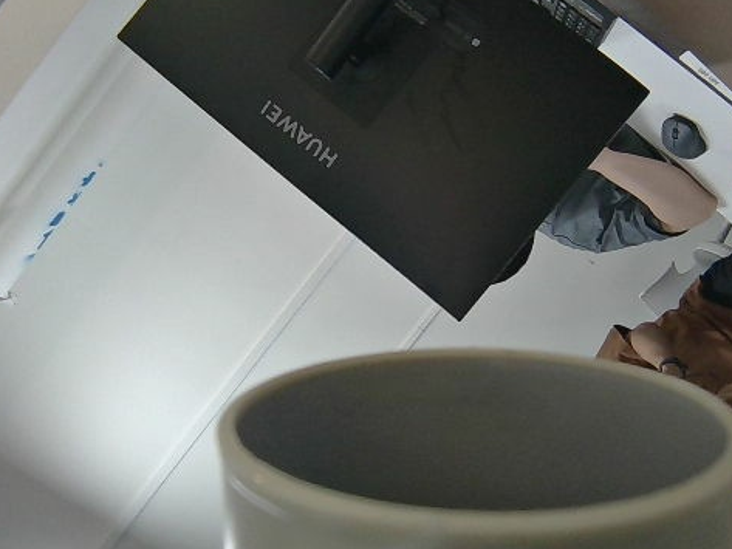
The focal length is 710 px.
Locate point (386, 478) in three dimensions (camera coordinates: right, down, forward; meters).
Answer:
(0.004, 0.043, 0.151)

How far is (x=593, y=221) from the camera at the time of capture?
5.071ft

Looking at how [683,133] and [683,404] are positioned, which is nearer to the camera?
[683,404]

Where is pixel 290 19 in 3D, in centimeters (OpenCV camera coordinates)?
(-8.9, -30.2, 84.7)

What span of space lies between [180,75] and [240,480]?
2.729ft

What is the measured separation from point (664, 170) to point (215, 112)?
93.3cm

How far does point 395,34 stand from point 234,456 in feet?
2.571

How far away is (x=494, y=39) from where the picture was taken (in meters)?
0.812

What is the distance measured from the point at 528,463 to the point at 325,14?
77.7cm

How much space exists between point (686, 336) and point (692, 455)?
1841 millimetres

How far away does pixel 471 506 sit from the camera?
0.155 metres

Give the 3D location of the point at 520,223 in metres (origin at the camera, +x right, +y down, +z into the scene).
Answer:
(0.175, -0.058, 0.799)

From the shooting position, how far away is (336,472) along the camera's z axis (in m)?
0.147

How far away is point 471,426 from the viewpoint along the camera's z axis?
151mm

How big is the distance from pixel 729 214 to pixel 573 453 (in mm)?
1455

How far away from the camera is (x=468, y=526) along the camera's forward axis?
8.5 cm

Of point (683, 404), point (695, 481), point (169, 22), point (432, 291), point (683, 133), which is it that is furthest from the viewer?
point (683, 133)

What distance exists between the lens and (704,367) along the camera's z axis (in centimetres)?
173.8

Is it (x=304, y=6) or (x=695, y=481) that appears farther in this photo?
(x=304, y=6)

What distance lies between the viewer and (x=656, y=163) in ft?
4.547

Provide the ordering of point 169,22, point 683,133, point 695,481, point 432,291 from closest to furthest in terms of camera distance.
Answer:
point 695,481, point 432,291, point 169,22, point 683,133

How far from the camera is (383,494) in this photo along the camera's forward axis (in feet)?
0.497

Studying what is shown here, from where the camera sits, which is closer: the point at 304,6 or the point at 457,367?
the point at 457,367
